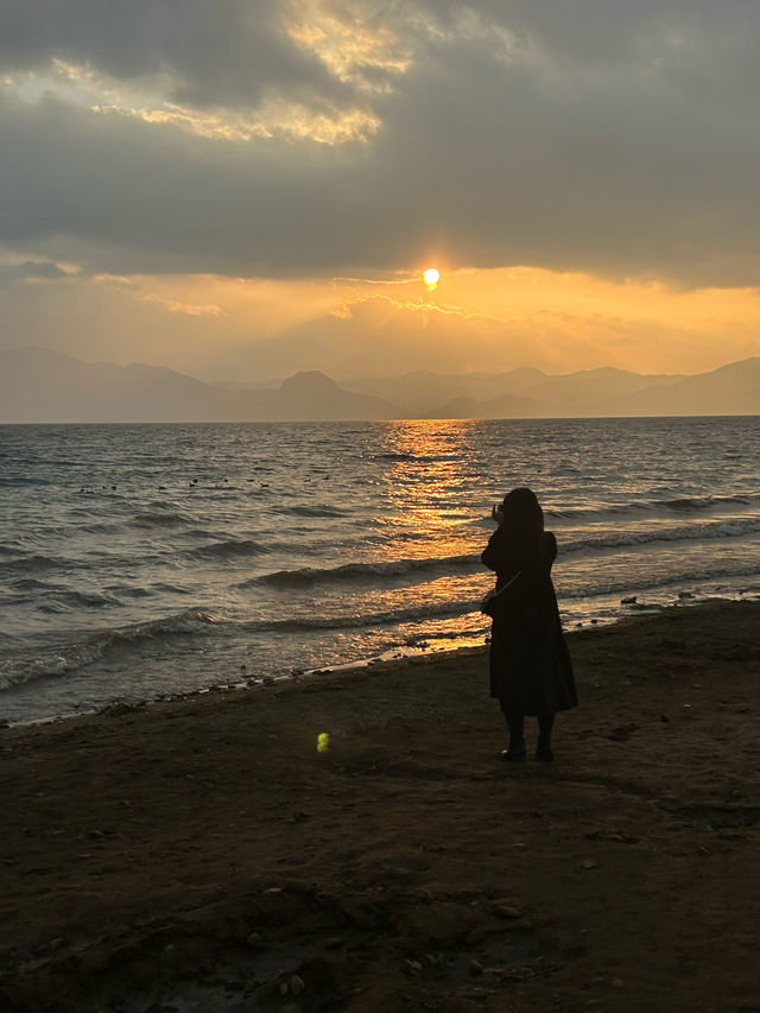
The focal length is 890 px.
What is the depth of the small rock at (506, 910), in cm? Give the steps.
Opposite edges: (491, 910), (521, 913)
True size: about 15.4 cm
Size in pixels = sqrt((521 - 491)^2 + (913 - 910)^2) = 30 px
Distance = focal length * true size / size in pixels = 890 * 15.4 / 30 = 456.9 cm
